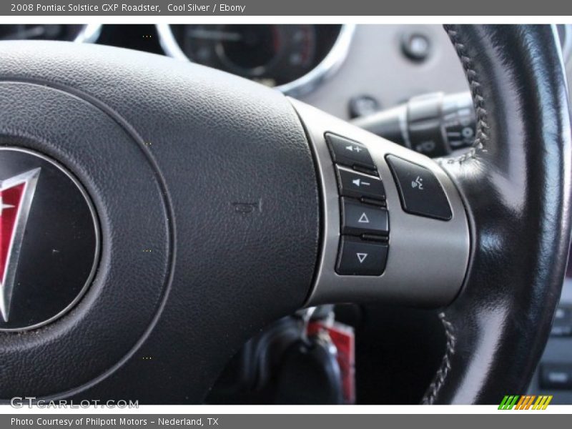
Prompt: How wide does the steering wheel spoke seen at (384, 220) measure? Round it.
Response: I'd say 7cm.

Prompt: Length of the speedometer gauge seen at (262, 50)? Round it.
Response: Probably 11cm.

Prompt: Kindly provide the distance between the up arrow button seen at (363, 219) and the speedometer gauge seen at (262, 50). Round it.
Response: Approximately 30cm.

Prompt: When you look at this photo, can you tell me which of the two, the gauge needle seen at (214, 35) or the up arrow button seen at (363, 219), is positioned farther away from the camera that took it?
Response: The gauge needle, by depth.

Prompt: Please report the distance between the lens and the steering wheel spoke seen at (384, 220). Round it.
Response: It's about 37cm away.

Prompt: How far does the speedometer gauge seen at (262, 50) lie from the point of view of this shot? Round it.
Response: Looks like 64cm.

